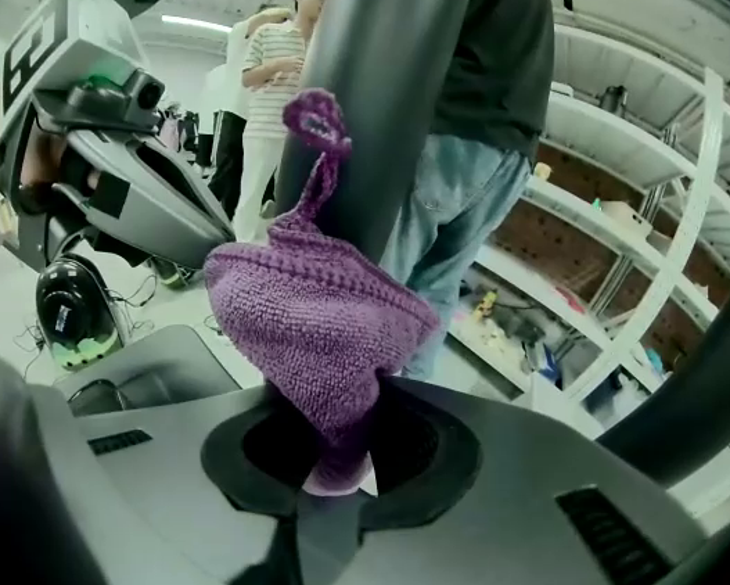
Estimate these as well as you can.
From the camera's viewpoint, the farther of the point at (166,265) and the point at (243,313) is the point at (166,265).
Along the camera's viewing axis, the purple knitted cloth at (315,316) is 3 inches out.
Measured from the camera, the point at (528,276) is 37 inches away.
